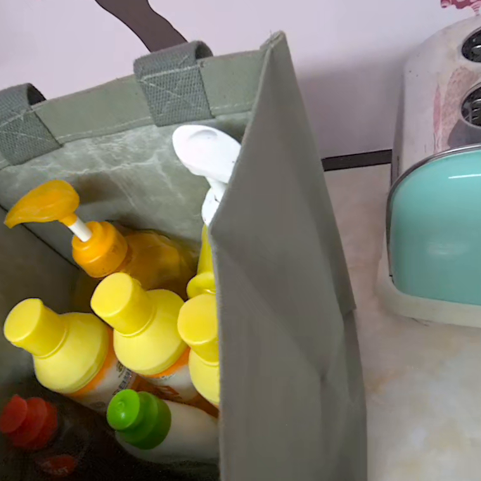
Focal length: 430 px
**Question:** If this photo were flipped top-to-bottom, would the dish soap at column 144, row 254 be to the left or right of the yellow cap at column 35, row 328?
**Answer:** right

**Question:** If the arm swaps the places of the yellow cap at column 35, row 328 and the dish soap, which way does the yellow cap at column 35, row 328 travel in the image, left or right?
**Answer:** right

